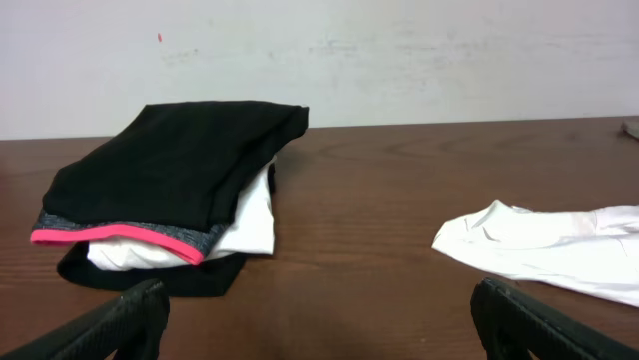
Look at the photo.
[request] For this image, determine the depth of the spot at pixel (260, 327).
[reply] 26.7 cm
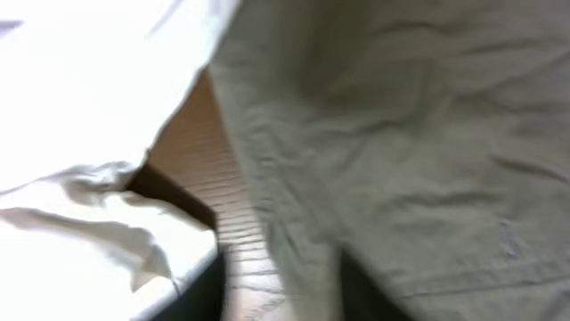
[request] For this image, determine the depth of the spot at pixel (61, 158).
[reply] 18.5 cm
